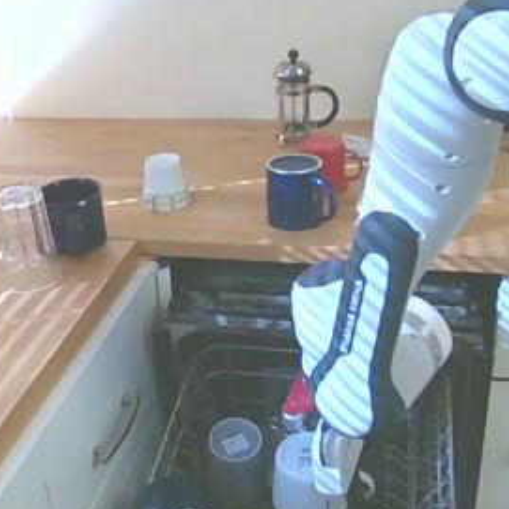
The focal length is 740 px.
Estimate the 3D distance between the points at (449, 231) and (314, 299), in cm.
19.9
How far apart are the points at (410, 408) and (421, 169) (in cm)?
23.7
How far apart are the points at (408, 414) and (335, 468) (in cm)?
16.2
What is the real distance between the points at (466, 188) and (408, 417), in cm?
23.4
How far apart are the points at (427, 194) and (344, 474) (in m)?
0.381
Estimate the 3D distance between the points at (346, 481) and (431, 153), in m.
0.428
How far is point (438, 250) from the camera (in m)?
0.671
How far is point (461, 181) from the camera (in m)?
0.659
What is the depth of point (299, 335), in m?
0.859
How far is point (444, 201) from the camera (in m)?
0.663
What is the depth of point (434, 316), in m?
0.803
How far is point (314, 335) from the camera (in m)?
0.841
